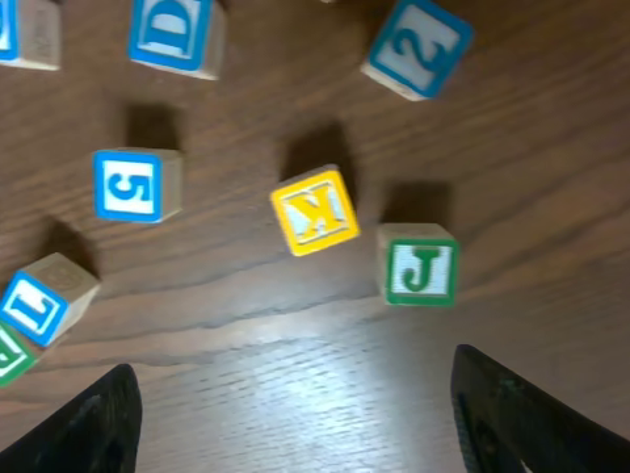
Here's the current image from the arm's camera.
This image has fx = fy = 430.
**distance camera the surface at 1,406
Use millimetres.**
The surface at 1,406 sits about 247 mm away.

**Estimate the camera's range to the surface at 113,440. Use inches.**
3 in from the camera.

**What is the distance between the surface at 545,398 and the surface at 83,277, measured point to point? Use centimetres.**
~22 cm

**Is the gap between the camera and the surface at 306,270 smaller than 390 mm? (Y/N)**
Y

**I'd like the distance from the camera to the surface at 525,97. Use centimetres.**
I'd estimate 20 cm.

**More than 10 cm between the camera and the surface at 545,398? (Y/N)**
N

